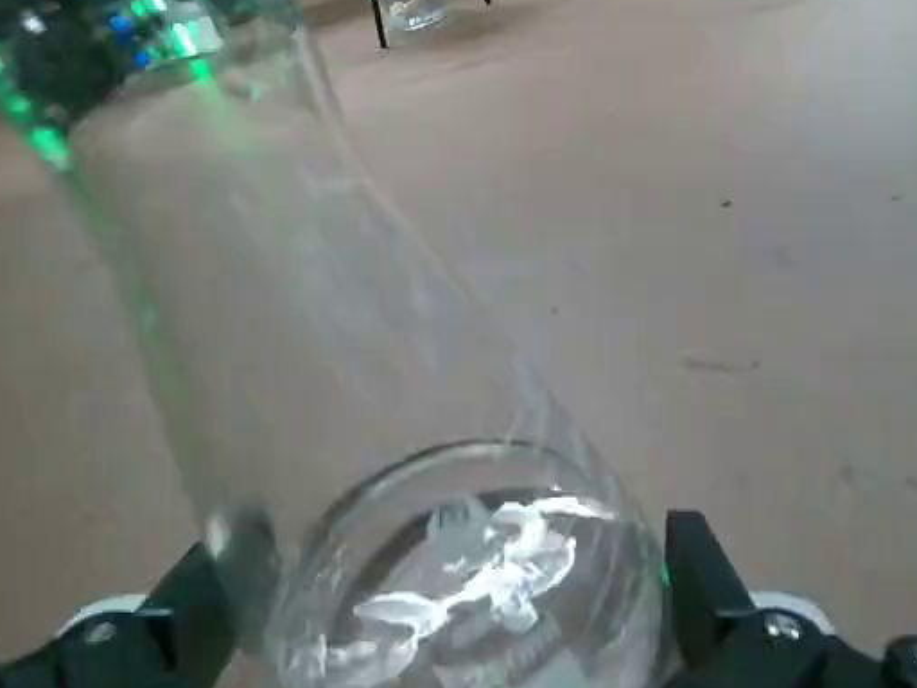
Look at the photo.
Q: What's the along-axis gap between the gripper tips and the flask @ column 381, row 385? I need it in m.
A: 0.077
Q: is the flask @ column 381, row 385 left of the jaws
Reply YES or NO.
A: YES
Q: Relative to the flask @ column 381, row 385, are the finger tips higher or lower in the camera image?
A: lower
